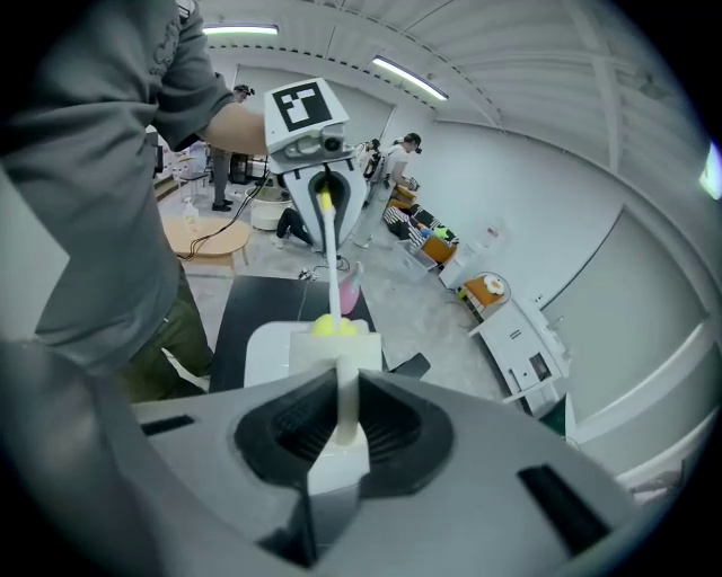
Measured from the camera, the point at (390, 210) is 354.0 cm away.
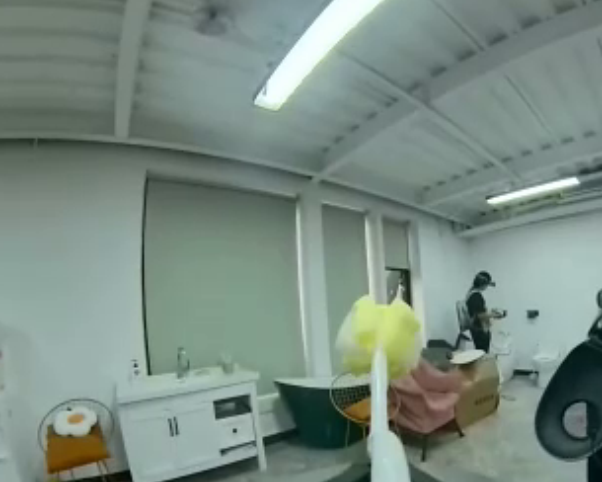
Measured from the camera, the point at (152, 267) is 260.8 cm away.
